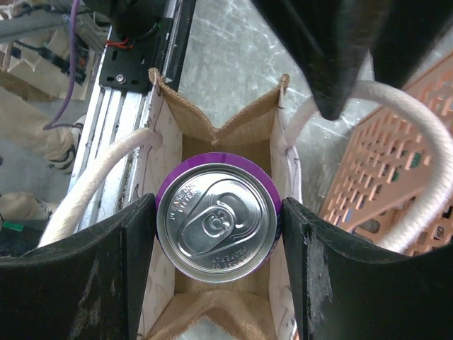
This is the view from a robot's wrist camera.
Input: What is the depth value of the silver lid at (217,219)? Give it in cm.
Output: 12.4
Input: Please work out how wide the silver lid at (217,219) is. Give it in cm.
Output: 5.4
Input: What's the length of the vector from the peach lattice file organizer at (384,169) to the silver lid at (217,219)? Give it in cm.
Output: 16.7
